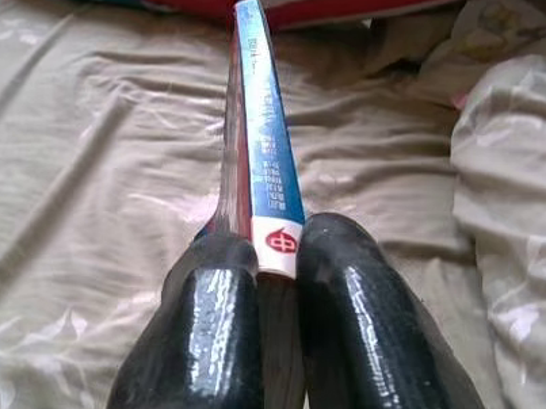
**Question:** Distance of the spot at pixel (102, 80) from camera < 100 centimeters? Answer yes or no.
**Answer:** yes

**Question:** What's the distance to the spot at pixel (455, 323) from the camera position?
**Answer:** The spot at pixel (455, 323) sits about 42.9 centimeters away.

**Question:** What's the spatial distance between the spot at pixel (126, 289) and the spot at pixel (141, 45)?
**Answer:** I get 48.9 centimeters.

